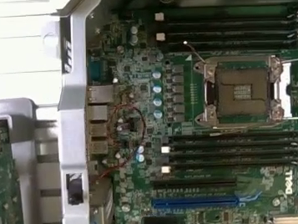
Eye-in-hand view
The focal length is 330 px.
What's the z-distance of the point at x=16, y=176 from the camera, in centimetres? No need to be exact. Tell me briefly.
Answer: Estimated at 35 centimetres.
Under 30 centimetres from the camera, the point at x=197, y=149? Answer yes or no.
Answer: no
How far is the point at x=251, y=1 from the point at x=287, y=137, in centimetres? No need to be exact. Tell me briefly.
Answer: roughly 15 centimetres
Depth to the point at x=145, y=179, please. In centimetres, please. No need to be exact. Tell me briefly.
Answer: 36 centimetres.
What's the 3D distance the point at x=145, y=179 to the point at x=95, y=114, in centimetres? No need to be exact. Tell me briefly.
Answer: I'd say 9 centimetres.
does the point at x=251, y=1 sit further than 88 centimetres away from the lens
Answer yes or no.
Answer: no
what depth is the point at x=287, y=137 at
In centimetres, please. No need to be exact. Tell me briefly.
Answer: Roughly 36 centimetres.
